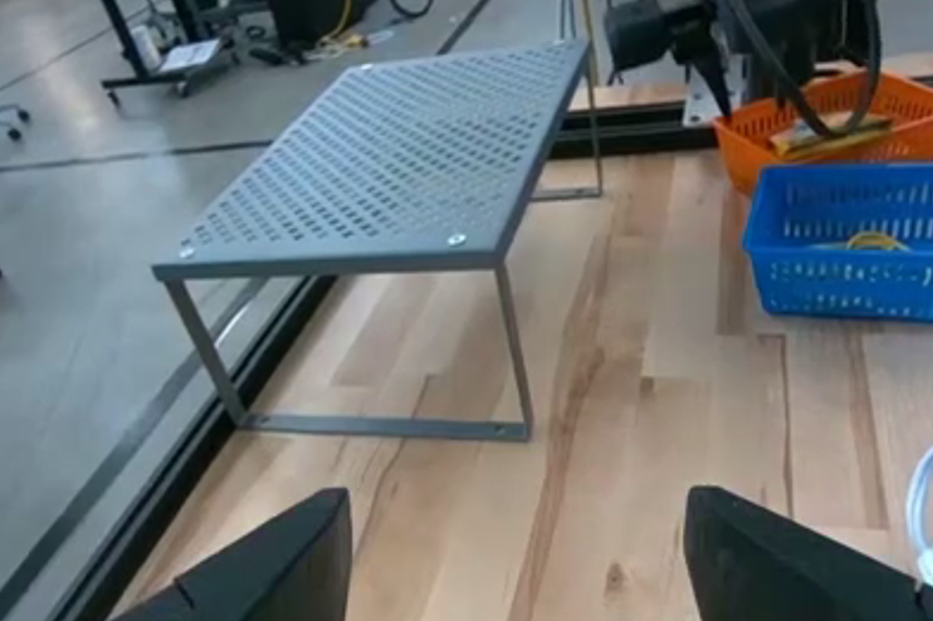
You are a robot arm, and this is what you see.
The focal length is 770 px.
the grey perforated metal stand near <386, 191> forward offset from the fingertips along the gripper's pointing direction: 38 centimeters
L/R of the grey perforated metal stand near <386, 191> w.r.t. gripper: Left
